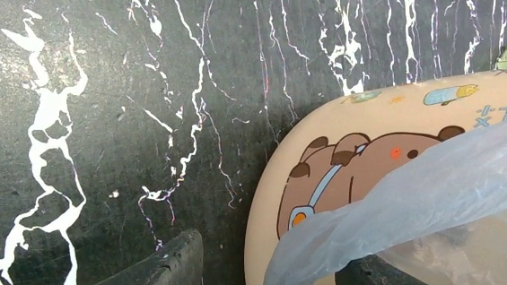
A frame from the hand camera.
Compute the distance from the fingertips to the trash bag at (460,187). [cm]
=> 7.0
